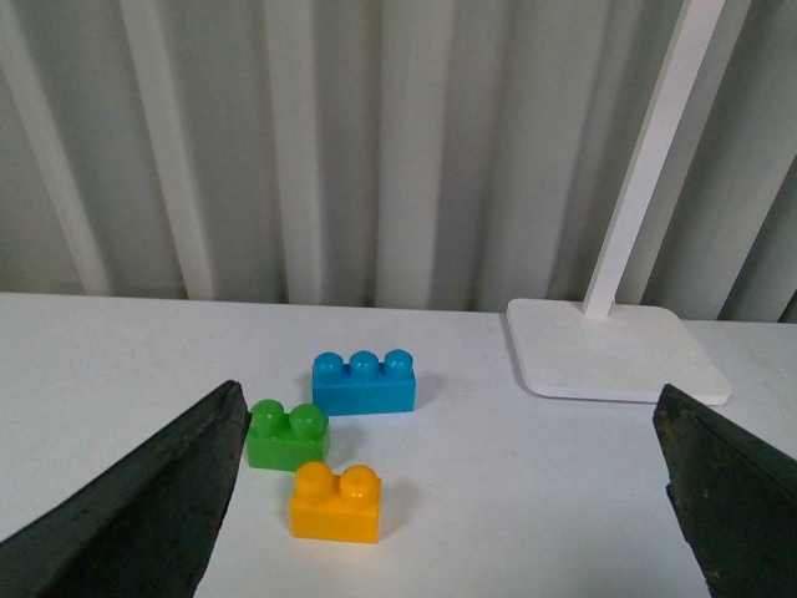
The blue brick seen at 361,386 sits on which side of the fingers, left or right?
left
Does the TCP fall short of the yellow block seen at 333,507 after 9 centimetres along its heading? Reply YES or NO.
YES
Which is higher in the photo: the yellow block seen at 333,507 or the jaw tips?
the jaw tips
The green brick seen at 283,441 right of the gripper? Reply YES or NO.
NO
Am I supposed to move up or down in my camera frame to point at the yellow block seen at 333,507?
down
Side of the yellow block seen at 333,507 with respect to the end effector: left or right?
left
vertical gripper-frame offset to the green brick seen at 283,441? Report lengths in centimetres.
down by 22.6
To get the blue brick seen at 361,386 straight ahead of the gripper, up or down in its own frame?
down
